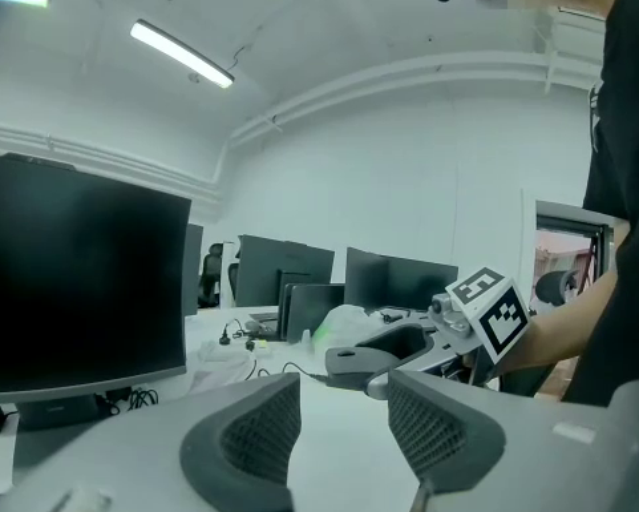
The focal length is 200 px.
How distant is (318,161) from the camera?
7.418 ft

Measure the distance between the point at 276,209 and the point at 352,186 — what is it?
1063 millimetres

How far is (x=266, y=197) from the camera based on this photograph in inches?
107.41

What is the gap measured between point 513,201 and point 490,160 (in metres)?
0.390

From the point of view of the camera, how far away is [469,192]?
1.273m

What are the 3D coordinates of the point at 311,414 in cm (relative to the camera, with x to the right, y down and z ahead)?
(-2.9, 36.4, 38.8)

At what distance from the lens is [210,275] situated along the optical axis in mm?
2485

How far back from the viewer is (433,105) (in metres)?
1.520

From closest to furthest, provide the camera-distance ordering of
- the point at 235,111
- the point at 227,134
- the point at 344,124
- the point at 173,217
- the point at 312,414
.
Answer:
the point at 173,217, the point at 312,414, the point at 344,124, the point at 235,111, the point at 227,134

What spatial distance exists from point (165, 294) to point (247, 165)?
134.61 inches

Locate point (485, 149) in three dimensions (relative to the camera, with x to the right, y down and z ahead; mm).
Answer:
(1303, -909, 1215)

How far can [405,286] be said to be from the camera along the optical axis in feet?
4.176

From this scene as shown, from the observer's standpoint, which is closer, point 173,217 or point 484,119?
point 173,217

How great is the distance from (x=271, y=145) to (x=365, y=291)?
2.846m

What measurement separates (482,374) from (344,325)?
0.515 m

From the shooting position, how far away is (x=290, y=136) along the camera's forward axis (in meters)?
2.669

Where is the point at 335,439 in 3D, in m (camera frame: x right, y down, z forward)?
(0.020, 0.369, 0.312)

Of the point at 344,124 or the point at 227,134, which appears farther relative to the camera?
the point at 227,134

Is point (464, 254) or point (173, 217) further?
point (464, 254)

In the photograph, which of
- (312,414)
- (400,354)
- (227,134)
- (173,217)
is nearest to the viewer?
(400,354)

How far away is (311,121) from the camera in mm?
2472

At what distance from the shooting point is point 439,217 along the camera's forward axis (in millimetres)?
1402

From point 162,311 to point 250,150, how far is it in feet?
11.924
